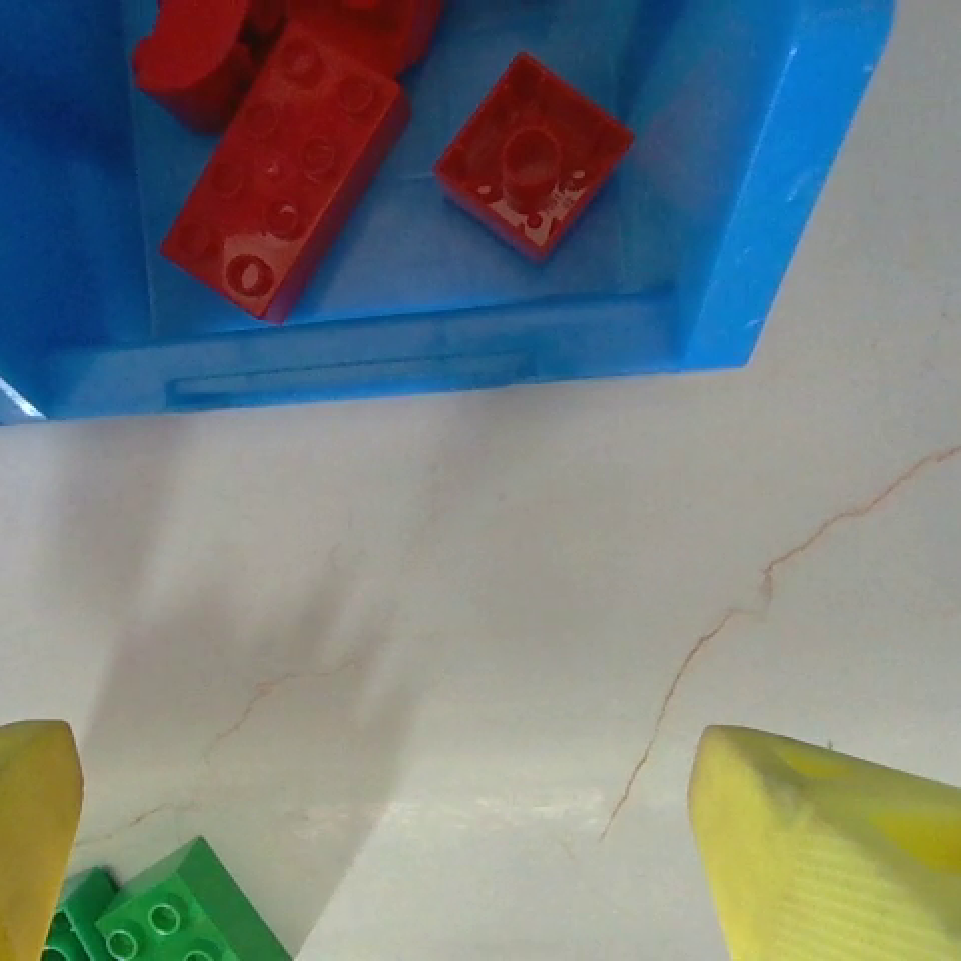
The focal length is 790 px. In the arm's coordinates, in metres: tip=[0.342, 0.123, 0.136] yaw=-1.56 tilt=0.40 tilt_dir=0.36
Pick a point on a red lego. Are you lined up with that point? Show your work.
Red lego: at (529, 161)
Going straight down, the gripper lands at: (450, 564)
Gap right in the picture ≈ 0.019 m
Gap up in the picture ≈ 0.098 m
Picture right, in the arm's axes = (cos(yaw), sin(yaw)) = (cos(-1.56), sin(-1.56)) = (0.011, -1.000)
Picture up, in the arm's axes = (-sin(yaw), cos(yaw)) = (1.000, 0.011)
Move = gap right × picture right + gap up × picture up = 0.019 × (0.011, -1.000) + 0.098 × (1.000, 0.011) = (0.098, -0.018) m
New position = tip + move = (0.342, 0.123) + (0.098, -0.018) = (0.440, 0.105) m
Distance to move = √(0.098² + (-0.018)²) = 0.100 m
Lined up (within 0.02 m)? 0.100 ≥ 0.02, so no
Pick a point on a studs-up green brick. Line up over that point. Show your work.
Studs-up green brick: at (183, 911)
Going straight down, the gripper lands at: (450, 564)
Gap right in the picture ≈ -0.070 m
Gap up in the picture ≈ -0.095 m
Picture right, in the arm's axes = (cos(yaw), sin(yaw)) = (cos(-1.56), sin(-1.56)) = (0.011, -1.000)
Picture up, in the arm's axes = (-sin(yaw), cos(yaw)) = (1.000, 0.011)
Move = gap right × picture right + gap up × picture up = -0.070 × (0.011, -1.000) + (-0.095) × (1.000, 0.011) = (-0.096, 0.069) m
New position = tip + move = (0.342, 0.123) + (-0.096, 0.069) = (0.246, 0.192) m
Distance to move = √((-0.096)² + 0.069²) = 0.118 m
Lined up already (within 0.02 m)? 0.118 ≥ 0.02, so no
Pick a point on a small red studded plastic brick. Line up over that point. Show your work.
Small red studded plastic brick: at (387, 35)
Going straight down, the gripper lands at: (450, 564)
Gap right in the picture ≈ -0.014 m
Gap up in the picture ≈ 0.127 m
Picture right, in the arm's axes = (cos(yaw), sin(yaw)) = (cos(-1.56), sin(-1.56)) = (0.011, -1.000)
Picture up, in the arm's axes = (-sin(yaw), cos(yaw)) = (1.000, 0.011)
Move = gap right × picture right + gap up × picture up = -0.014 × (0.011, -1.000) + 0.127 × (1.000, 0.011) = (0.127, 0.015) m
New position = tip + move = (0.342, 0.123) + (0.127, 0.015) = (0.469, 0.138) m
Distance to move = √(0.127² + 0.015²) = 0.128 m
Lined up already (within 0.02 m)? 0.128 ≥ 0.02, so no
